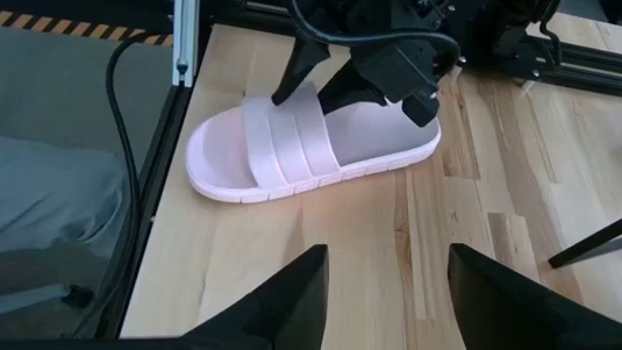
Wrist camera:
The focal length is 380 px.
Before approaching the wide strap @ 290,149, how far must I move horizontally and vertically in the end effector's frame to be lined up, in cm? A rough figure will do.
Left 7 cm; down 2 cm.
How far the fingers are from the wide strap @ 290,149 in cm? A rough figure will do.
23 cm.
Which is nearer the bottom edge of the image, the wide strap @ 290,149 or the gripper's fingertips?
The gripper's fingertips.
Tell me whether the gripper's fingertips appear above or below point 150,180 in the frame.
Below.
